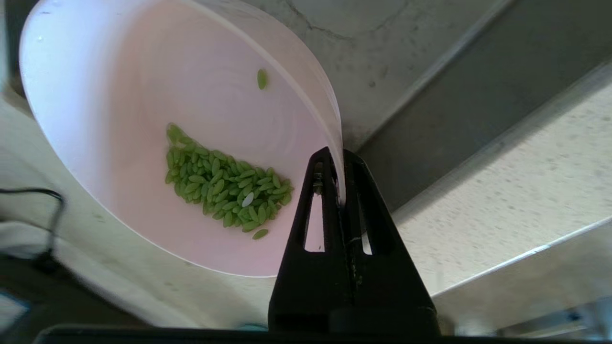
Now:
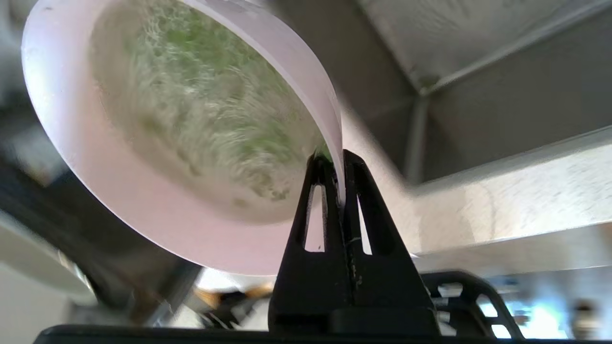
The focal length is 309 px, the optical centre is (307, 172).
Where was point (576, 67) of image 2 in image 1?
[406, 144]
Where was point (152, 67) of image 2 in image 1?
out of view
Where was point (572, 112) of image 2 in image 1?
[396, 191]
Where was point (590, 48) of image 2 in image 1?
[416, 124]
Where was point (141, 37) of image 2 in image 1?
out of view
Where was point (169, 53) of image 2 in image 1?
out of view
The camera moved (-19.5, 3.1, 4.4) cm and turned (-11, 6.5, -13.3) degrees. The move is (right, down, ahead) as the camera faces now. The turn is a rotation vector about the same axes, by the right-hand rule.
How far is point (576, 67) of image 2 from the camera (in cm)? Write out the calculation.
In image 1: (406, 144)
Lens distortion: small
Corrected for the turn = (406, 144) rotated by (11, -6.5, 13.3) degrees = (382, 105)
Disparity in x = 382 - 576 = -194 px
Pixels from centre = 382 - 307 = 75 px
Depth = (focal length * move right - pixels from centre * move ahead) / disparity = (309 * (-19.5) - 75 * 4.4) / (-194) = (-6025.5 - 330) / (-194) = -6355.5 / (-194) = 32.8 cm
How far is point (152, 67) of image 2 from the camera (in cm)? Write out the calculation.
In image 1: out of view, so can't triangulate
Depth ≈ 13.7 cm
